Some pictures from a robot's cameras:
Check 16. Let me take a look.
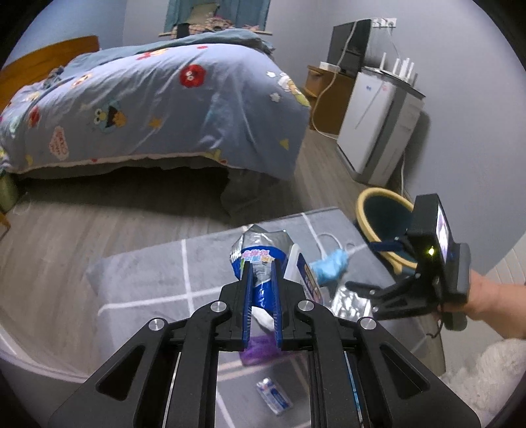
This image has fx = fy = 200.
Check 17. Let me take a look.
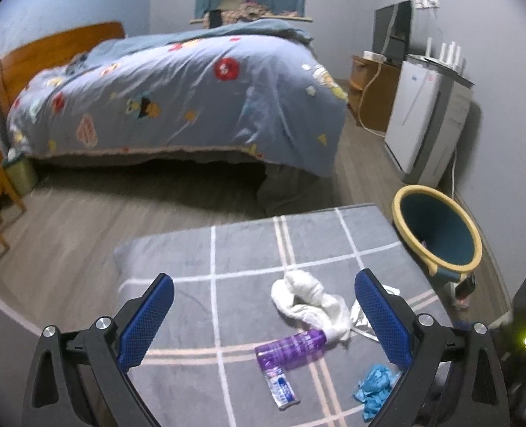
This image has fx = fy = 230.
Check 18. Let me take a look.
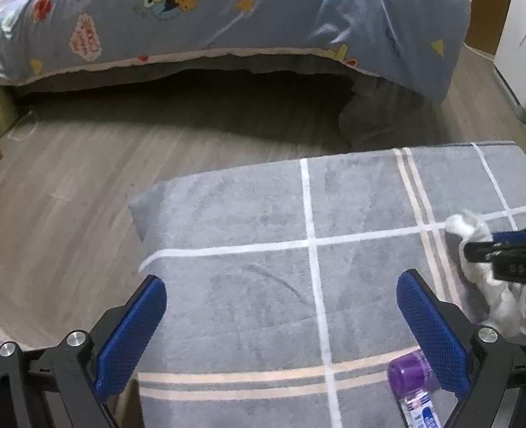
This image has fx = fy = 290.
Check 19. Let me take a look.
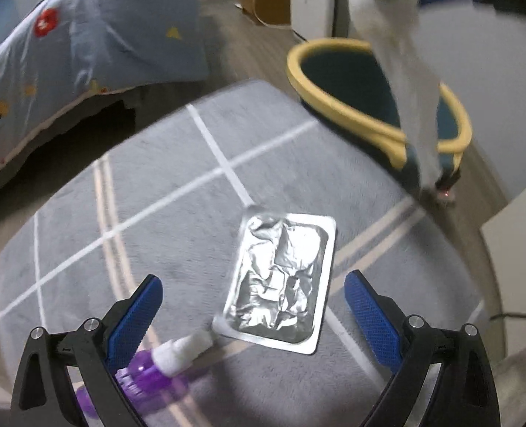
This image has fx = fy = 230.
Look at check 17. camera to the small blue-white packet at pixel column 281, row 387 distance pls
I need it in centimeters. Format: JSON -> {"estimate_cm": 21.4}
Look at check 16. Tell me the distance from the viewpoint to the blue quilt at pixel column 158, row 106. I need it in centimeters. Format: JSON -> {"estimate_cm": 46.7}
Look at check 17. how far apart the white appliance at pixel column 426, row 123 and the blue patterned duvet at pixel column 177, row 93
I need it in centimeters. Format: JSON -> {"estimate_cm": 96.6}
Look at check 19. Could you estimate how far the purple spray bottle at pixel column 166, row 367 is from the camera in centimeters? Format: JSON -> {"estimate_cm": 10.4}
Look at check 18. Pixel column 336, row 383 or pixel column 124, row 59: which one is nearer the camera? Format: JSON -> {"estimate": "pixel column 336, row 383"}
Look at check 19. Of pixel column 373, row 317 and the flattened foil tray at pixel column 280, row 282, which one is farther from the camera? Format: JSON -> {"estimate": "flattened foil tray at pixel column 280, row 282"}
